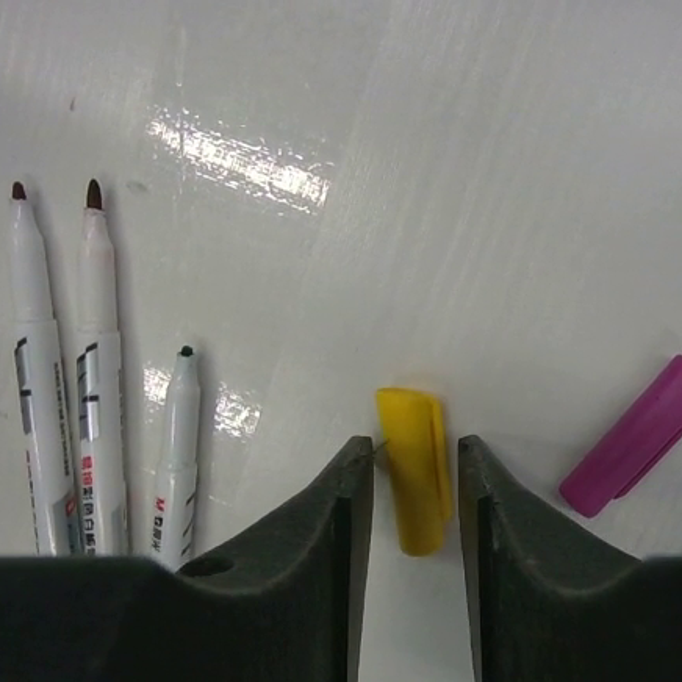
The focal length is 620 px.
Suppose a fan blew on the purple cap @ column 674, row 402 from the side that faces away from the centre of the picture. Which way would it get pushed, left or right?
left

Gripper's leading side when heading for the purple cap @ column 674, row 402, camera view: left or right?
right

